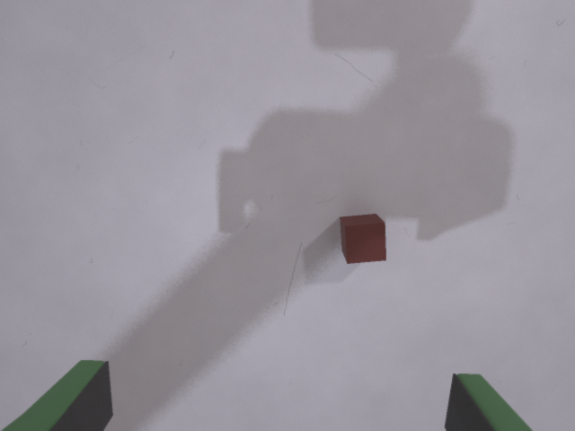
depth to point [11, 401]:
221 millimeters
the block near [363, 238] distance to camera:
173 millimeters
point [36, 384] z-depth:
217 millimeters
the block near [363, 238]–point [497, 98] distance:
95 millimeters
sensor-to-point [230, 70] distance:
174 millimeters
